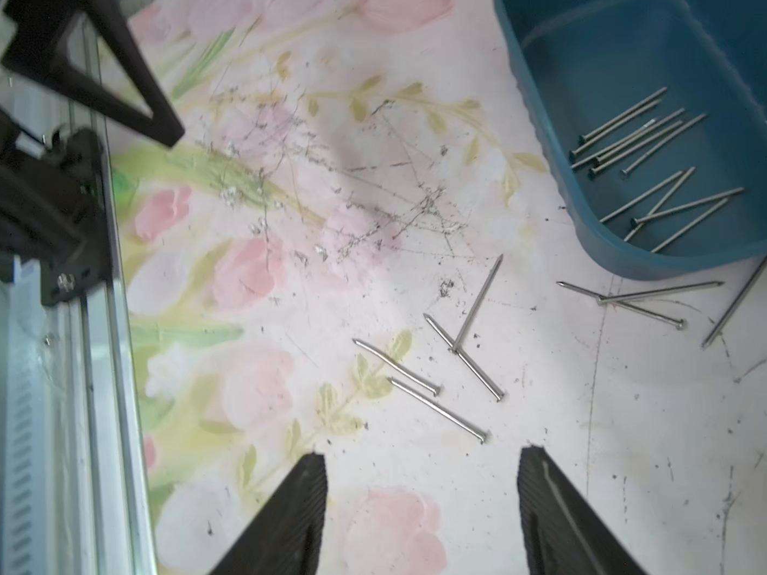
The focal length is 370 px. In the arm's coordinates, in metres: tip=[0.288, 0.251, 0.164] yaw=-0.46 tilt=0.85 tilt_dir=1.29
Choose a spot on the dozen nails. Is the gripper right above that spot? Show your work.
Dozen nails: pixel (619, 123)
Going straight down, the gripper lands at: (467, 435)
Offset right in the image ~ 0.120 m
Offset up in the image ~ 0.198 m
Image right, in the arm's axes = (cos(yaw), sin(yaw)) = (cos(-0.46), sin(-0.46)) = (0.896, -0.444)
Image up, in the arm's axes = (-sin(yaw), cos(yaw)) = (0.444, 0.896)
Move = offset right * image right + offset up * image up = 0.120 * (0.896, -0.444) + 0.198 * (0.444, 0.896) = (0.195, 0.124) m
Goal = tip + move = (0.288, 0.251) + (0.195, 0.124) = (0.483, 0.375) m
Length of the move = sqrt(0.195**2 + 0.124**2) = 0.231 m
Lined up (within 0.02 m)? 0.231 >= 0.02, so no
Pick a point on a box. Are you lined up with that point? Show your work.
Box: pixel (749, 28)
Going straight down, the gripper lands at: (467, 435)
Offset right in the image ~ 0.198 m
Offset up in the image ~ 0.235 m
Image right, in the arm's axes = (cos(yaw), sin(yaw)) = (cos(-0.46), sin(-0.46)) = (0.896, -0.444)
Image up, in the arm's axes = (-sin(yaw), cos(yaw)) = (0.444, 0.896)
Move = offset right * image right + offset up * image up = 0.198 * (0.896, -0.444) + 0.235 * (0.444, 0.896) = (0.282, 0.123) m
Goal = tip + move = (0.288, 0.251) + (0.282, 0.123) = (0.570, 0.374) m
Length of the move = sqrt(0.282**2 + 0.123**2) = 0.308 m
Lined up (within 0.02 m)? 0.308 >= 0.02, so no
